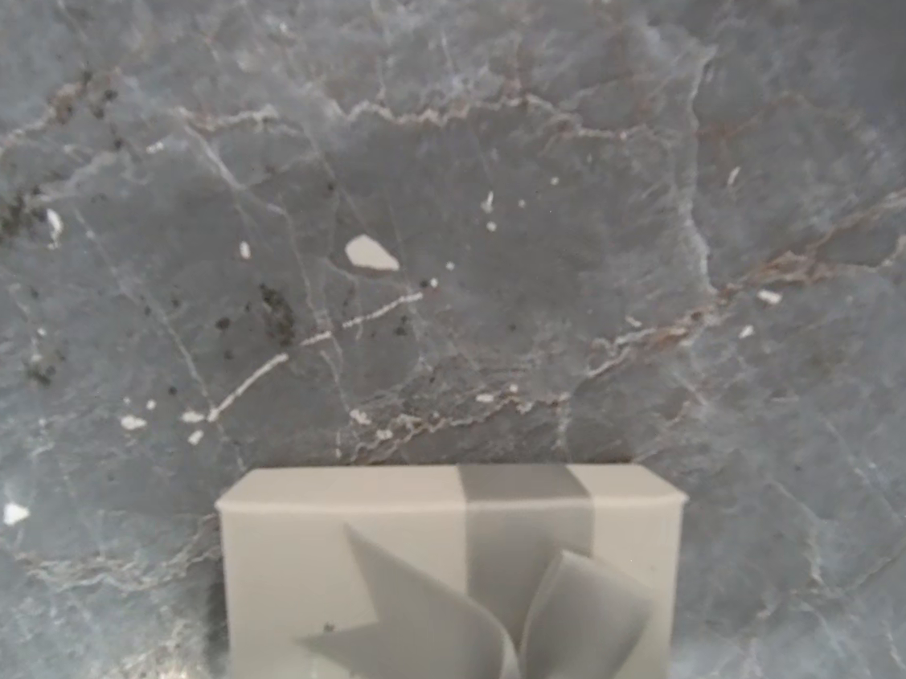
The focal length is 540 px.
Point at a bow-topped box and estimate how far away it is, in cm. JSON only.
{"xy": [450, 603], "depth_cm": 8.7}
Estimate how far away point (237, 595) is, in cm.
8.4
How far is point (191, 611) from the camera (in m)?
0.103
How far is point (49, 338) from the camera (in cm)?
9.3
